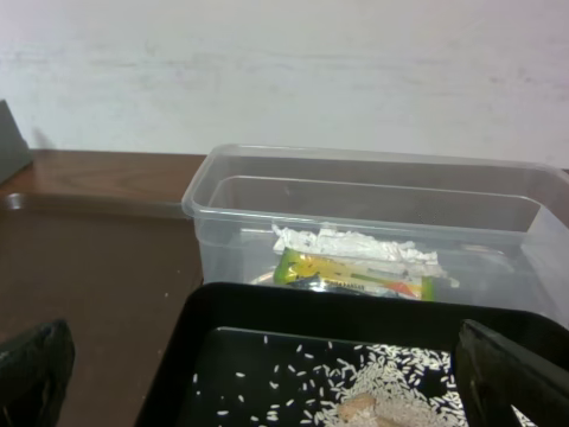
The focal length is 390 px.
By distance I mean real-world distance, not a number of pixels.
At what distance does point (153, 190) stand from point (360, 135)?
32.2 cm

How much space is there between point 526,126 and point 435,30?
0.21 meters

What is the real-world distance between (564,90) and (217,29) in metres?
0.50

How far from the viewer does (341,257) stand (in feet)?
0.97

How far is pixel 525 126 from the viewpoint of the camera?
595mm

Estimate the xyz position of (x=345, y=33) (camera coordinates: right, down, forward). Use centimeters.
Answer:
(8.2, -24.5, 53.0)

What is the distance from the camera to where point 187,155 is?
2.021 feet

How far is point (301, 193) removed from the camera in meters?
0.40

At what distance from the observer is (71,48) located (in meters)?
0.54

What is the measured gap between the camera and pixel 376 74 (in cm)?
55.7

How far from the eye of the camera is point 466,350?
0.08 m

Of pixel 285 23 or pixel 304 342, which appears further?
pixel 285 23

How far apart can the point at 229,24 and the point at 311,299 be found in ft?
1.34

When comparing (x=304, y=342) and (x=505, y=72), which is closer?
(x=304, y=342)

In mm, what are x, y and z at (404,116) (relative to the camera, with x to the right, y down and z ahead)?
(179, -145, 588)

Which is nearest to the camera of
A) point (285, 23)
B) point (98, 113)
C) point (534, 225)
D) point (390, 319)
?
point (390, 319)

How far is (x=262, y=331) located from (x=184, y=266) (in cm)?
11.3

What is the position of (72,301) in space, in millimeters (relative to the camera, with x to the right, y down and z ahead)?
(-187, 78, 327)

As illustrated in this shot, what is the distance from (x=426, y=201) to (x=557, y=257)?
0.438ft

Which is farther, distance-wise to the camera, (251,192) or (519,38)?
(519,38)

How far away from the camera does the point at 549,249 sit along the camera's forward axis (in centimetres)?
27.9

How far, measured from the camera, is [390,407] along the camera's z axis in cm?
26.4

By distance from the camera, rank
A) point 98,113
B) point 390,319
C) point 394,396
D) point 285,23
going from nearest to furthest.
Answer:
point 394,396 → point 390,319 → point 285,23 → point 98,113
